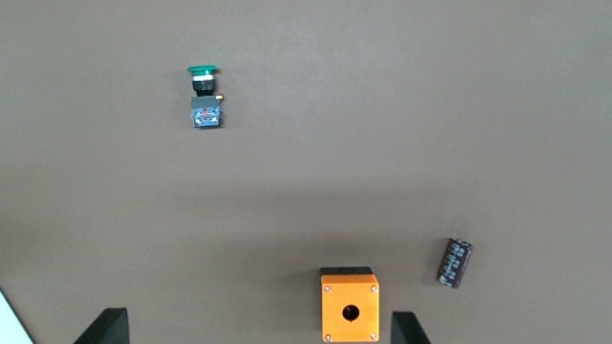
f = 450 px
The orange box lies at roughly 57.2 centimetres from the camera.
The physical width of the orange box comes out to 7.1 centimetres.
